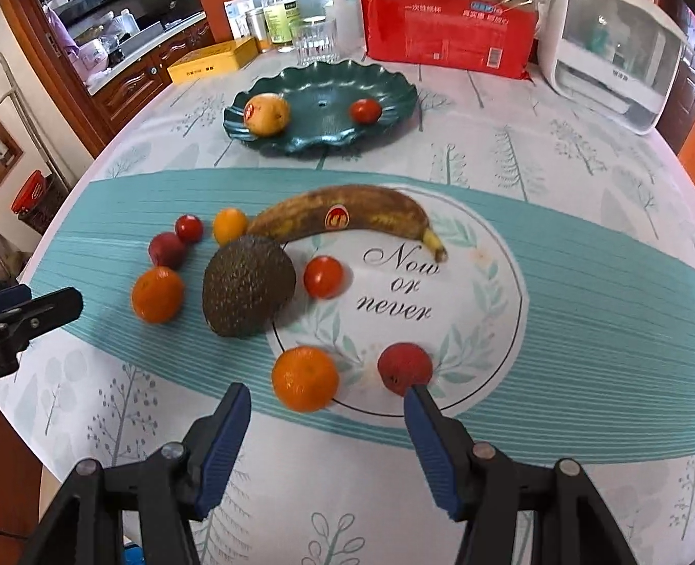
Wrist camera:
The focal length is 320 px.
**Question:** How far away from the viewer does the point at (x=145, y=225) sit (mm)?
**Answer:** ~290 mm.

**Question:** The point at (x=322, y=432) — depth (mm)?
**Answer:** ~181 mm.

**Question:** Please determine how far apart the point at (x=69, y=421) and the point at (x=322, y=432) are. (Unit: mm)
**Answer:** ~246 mm.

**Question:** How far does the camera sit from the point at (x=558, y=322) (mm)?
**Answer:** ~203 mm.

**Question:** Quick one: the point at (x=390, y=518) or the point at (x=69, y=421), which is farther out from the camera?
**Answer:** The point at (x=69, y=421).

